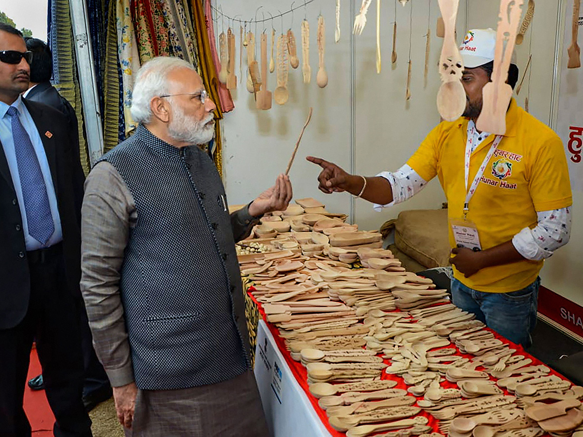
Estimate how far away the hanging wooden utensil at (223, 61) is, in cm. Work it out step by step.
Edge pixels: (223, 32), (223, 83)
Real span parallel to the image plane ≈ 38.6 cm
Span in pixels = 83 - 32 = 51 px
Focal length ≈ 530 px
Depth = focal length · real span / span in pixels = 530 · 38.6 / 51 = 401.1 cm
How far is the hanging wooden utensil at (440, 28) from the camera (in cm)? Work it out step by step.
Edge pixels: (440, 16), (440, 37)
Real span parallel to the image plane ≈ 13.2 cm
Span in pixels = 37 - 16 = 21 px
Depth = focal length · real span / span in pixels = 530 · 13.2 / 21 = 333.1 cm
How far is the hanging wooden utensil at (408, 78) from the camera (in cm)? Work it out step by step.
Edge pixels: (409, 60), (407, 100)
Real span parallel to the image plane ≈ 30.4 cm
Span in pixels = √((409 - 407)² + (100 - 60)²) = 40 px
Depth = focal length · real span / span in pixels = 530 · 30.4 / 40 = 402.8 cm
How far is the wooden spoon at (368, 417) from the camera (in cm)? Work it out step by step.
Edge pixels: (330, 424), (420, 411)
Real span parallel to the image plane ≈ 23.5 cm
Span in pixels = √((420 - 330)² + (424 - 411)²) = 91 px
Depth = focal length · real span / span in pixels = 530 · 23.5 / 91 = 136.9 cm
